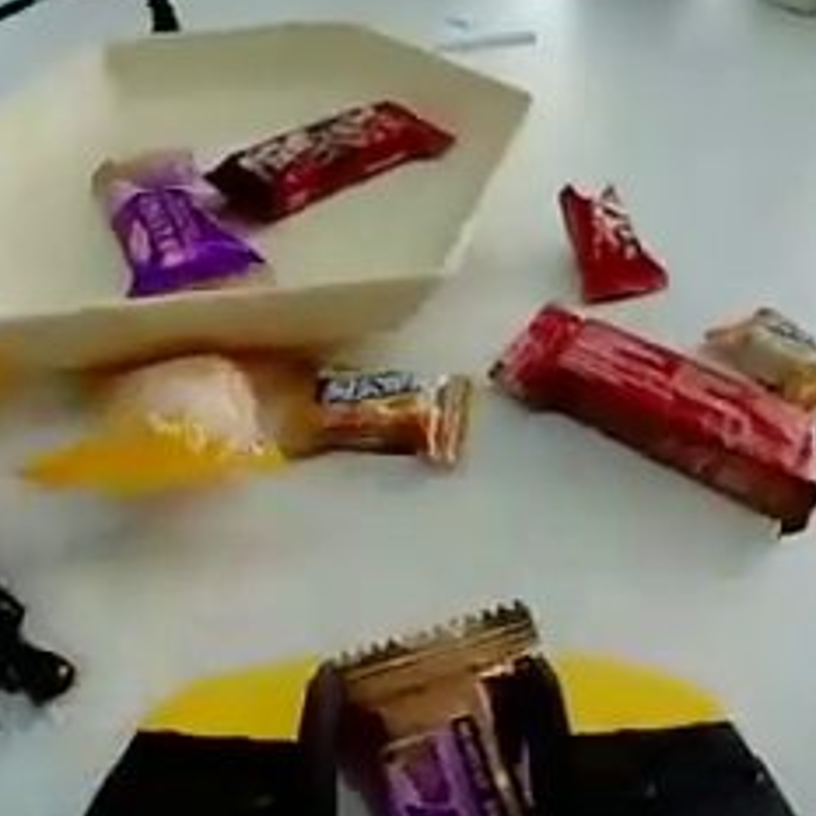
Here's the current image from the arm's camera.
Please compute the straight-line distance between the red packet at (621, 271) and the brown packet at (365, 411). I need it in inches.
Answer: 4
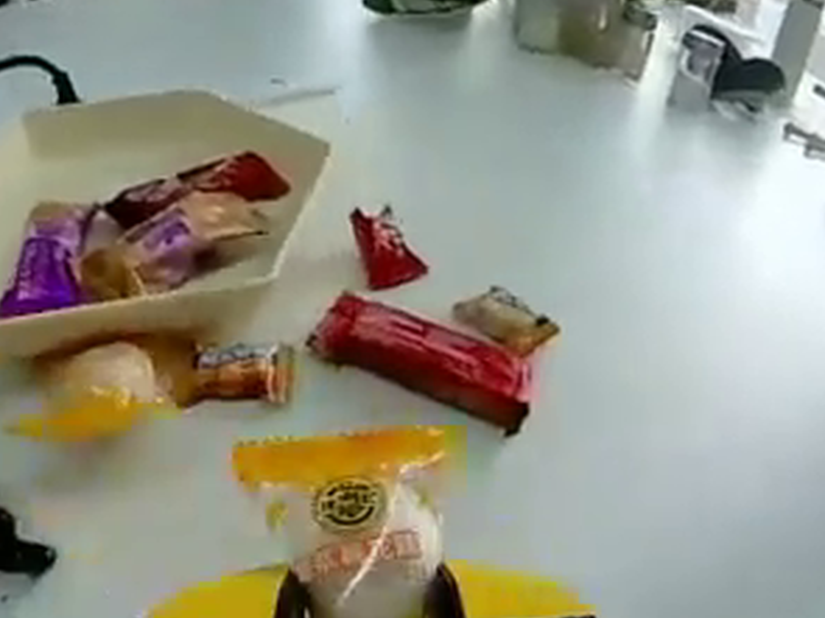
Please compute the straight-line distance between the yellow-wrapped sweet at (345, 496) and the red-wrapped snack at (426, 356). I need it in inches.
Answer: 4
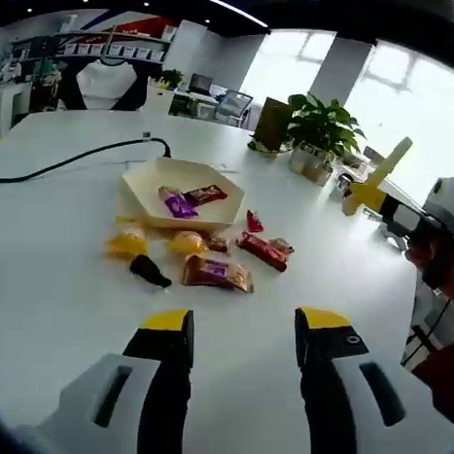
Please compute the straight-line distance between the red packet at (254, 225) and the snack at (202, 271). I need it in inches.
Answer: 6
